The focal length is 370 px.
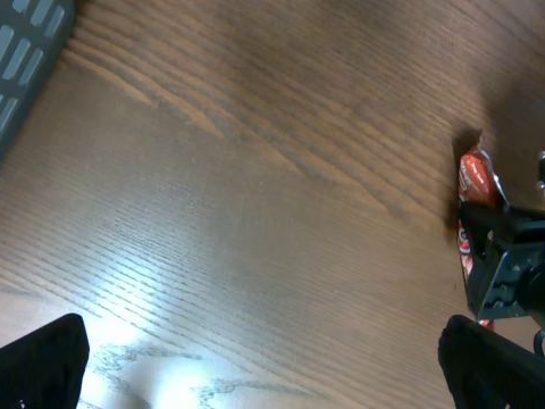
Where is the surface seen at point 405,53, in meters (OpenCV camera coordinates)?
(0.118, -0.133, 0.328)

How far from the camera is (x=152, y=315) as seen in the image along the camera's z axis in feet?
1.033

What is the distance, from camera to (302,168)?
1.060ft

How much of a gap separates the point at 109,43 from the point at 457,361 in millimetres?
316

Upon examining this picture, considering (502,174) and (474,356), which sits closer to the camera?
(474,356)

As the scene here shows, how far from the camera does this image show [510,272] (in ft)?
0.824

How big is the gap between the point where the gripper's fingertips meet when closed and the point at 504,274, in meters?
0.225

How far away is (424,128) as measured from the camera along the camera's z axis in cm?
33.6

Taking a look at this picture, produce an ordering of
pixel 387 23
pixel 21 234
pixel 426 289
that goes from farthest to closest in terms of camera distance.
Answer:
1. pixel 426 289
2. pixel 387 23
3. pixel 21 234

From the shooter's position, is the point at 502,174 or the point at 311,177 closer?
the point at 311,177

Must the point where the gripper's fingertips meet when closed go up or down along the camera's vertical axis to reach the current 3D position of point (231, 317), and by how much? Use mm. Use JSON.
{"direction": "down", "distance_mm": 66}

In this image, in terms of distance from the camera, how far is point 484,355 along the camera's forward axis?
0.078 meters

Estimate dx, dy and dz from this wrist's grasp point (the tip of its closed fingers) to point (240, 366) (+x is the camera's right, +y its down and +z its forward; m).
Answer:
(-0.026, 0.112, 0.235)

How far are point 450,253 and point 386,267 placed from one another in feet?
0.210

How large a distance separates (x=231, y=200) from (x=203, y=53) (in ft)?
0.405

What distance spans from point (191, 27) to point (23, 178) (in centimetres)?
18.3

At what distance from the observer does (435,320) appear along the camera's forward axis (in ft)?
1.165

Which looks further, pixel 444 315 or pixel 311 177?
pixel 444 315

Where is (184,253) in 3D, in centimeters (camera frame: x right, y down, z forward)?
(-7.6, 4.2, 31.5)

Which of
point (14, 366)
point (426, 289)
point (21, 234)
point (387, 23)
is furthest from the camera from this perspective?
point (426, 289)

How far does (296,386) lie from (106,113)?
0.961 ft

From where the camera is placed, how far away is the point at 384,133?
33.1 centimetres

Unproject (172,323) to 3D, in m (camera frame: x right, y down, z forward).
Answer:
(-0.088, 0.103, 0.318)

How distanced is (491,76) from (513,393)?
0.348 m

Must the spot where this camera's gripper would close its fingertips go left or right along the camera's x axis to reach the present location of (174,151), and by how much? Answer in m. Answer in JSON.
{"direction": "left", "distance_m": 0.079}

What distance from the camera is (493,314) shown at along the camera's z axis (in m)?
0.270

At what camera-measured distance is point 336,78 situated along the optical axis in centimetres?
32.1
